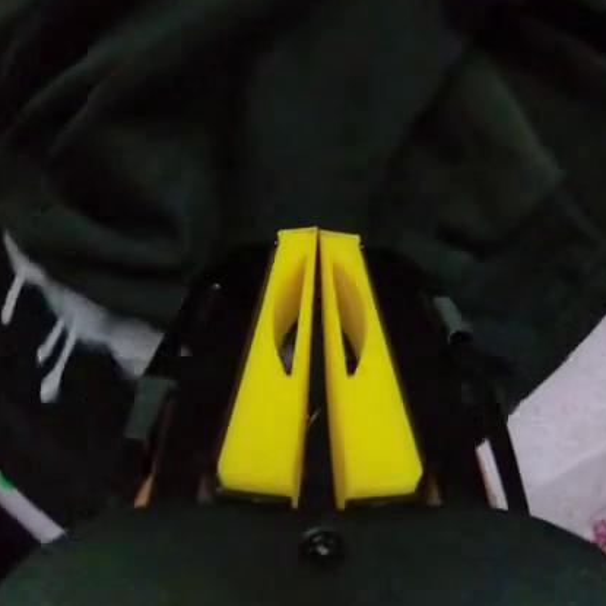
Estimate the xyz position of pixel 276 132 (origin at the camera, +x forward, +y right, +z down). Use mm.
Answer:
(200, -14, -88)

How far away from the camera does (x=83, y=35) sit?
192 mm

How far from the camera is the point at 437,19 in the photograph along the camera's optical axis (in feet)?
0.539

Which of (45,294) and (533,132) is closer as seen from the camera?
(533,132)

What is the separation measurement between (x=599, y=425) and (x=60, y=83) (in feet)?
1.478

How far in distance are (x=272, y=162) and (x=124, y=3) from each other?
0.434ft

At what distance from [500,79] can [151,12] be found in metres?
0.199

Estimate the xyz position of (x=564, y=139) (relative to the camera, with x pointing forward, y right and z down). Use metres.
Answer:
(0.184, 0.144, -0.084)

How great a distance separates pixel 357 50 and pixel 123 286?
0.193 meters

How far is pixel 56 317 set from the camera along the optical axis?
31.1cm

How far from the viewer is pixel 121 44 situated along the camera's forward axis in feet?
0.617

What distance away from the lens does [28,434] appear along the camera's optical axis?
36.4 cm

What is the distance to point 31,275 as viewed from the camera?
11.90 inches

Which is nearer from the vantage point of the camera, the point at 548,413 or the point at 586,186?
the point at 586,186

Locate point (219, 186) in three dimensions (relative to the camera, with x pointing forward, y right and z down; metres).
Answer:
(0.213, -0.046, -0.062)

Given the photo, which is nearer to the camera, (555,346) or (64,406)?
(555,346)

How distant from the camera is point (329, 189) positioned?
0.673 feet

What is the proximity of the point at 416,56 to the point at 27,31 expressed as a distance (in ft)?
0.822

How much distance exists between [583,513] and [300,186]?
0.372m

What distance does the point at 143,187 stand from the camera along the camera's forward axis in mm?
216

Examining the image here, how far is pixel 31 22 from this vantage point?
0.193m
